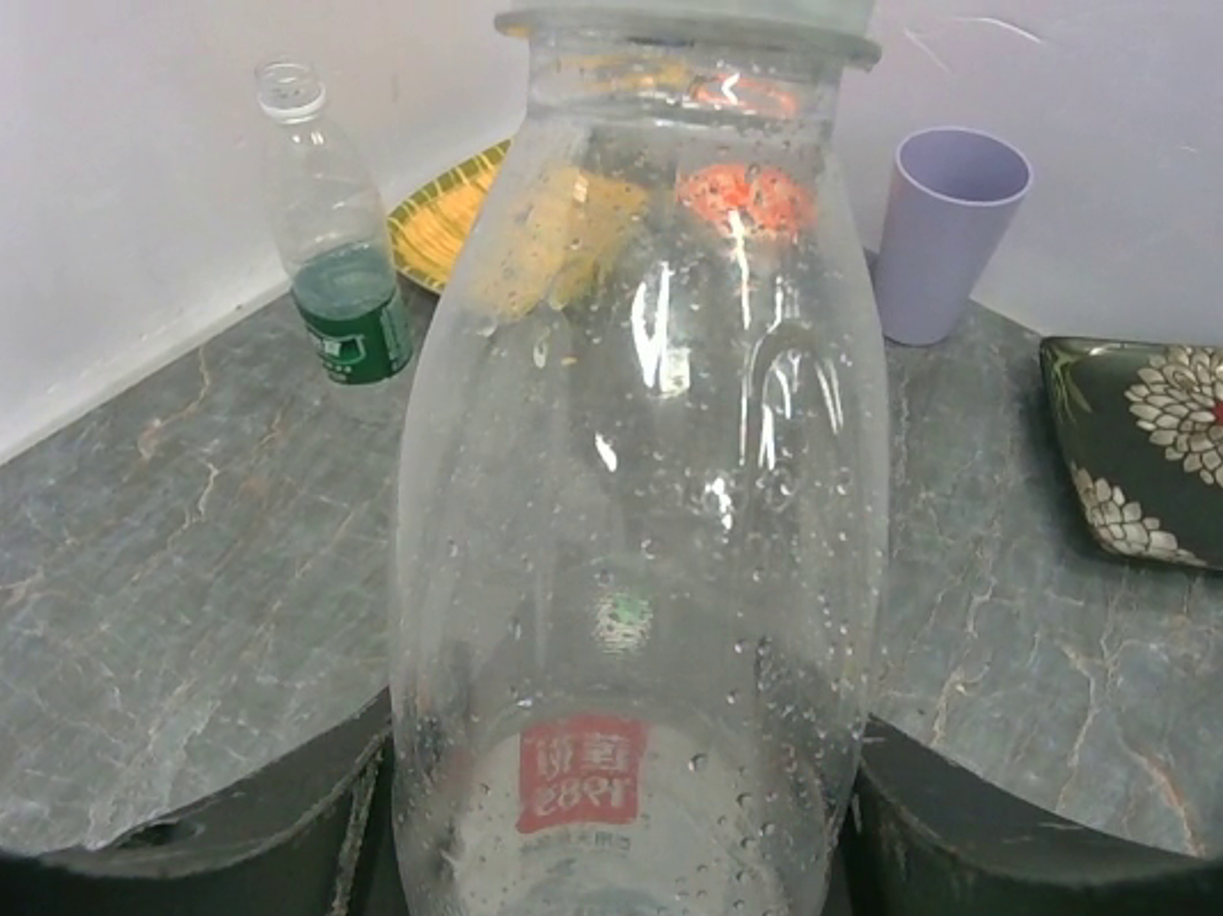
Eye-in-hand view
From the lens, the greenish bottle is about 47.7 centimetres away.
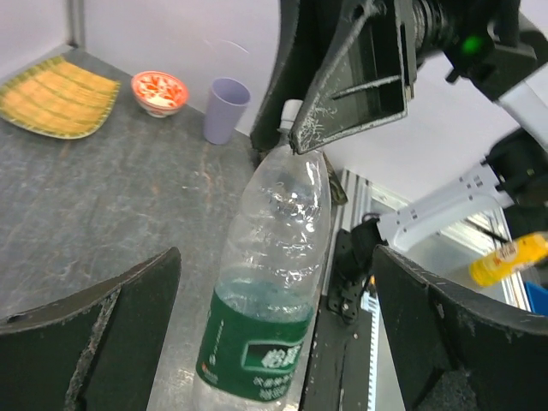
From the lens, the lilac cup is about 67.5 centimetres away.
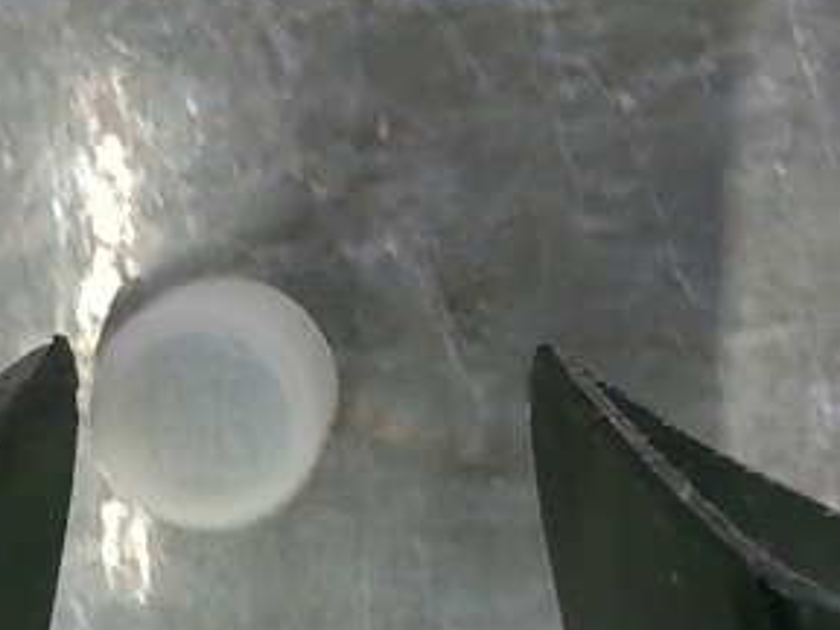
From the lens, the plain white cap is about 15.1 centimetres away.
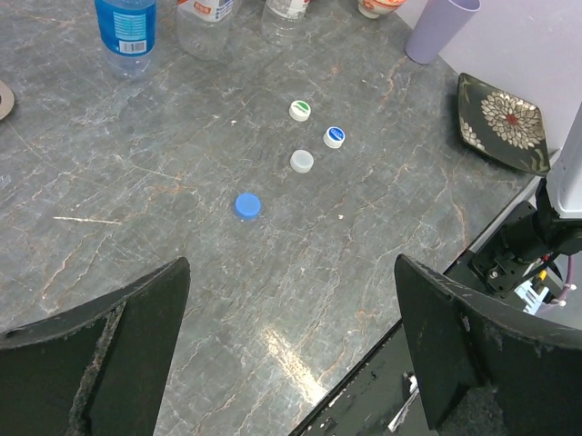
From the lens, the blue cap at (246, 205) is about 44.5 centimetres away.
